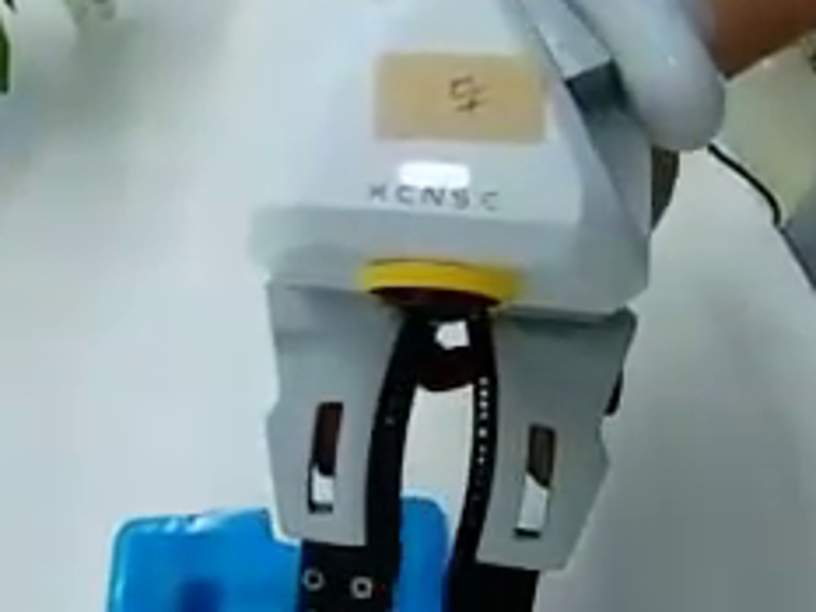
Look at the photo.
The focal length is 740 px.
<question>Next: overall length of the tan sticker located at x=436, y=99.</question>
<answer>around 2.5 centimetres</answer>
